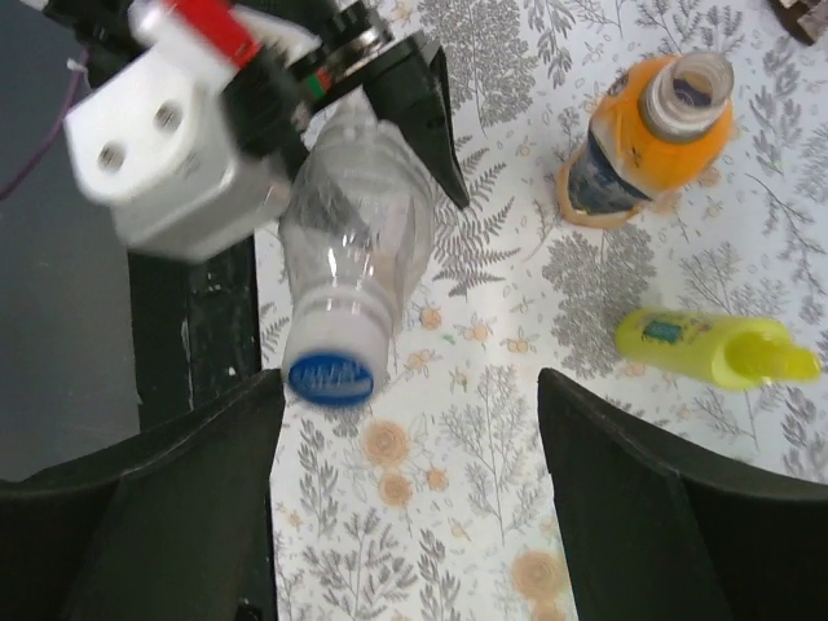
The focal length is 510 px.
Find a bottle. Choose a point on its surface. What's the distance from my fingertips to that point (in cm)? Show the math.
Where the fingertips would meet: at (409, 381), depth: about 14.9 cm
Bottle: at (660, 126), depth: about 22.3 cm
Forward = object depth - fingertip depth = 22.3 - 14.9 = 7.4 cm
Right of the fingertips: about 11.0 cm
Down from the fingertips: about -10.3 cm
Distance = sqrt(forward^2 + right^2 + down^2) = sqrt(7.4^2 + 11.0^2 + (-10.3)^2) = 16.8 cm
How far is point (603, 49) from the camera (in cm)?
41.3
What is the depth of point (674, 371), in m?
0.311
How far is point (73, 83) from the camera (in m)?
0.471
